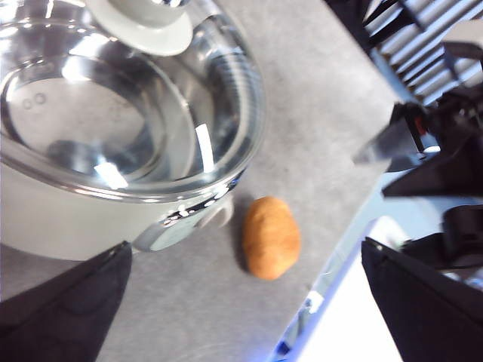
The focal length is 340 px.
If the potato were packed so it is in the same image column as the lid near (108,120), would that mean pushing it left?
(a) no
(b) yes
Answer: b
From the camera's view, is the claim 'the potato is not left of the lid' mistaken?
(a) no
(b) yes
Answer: a
